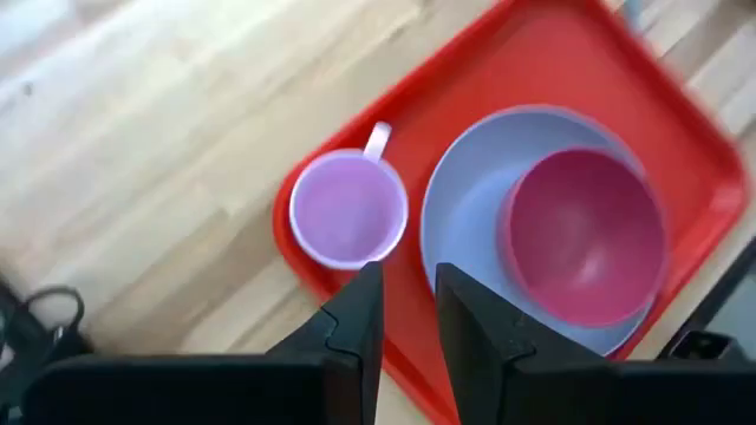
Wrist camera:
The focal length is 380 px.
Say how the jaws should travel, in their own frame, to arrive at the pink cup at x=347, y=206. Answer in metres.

It's 0.037 metres to the left, 0.041 metres down and 0.190 metres forward.

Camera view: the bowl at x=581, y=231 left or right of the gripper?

Right, I think.

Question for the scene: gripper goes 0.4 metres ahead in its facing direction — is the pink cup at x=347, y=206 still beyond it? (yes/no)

no

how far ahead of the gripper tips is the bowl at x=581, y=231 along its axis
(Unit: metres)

0.252 metres more.

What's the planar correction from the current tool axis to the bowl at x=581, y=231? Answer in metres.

The in-plane displacement from the gripper axis to the bowl at x=581, y=231 amounts to 0.188 metres to the right and 0.088 metres down.

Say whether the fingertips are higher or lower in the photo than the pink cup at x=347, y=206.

In the photo, the fingertips appear lower than the pink cup at x=347, y=206.

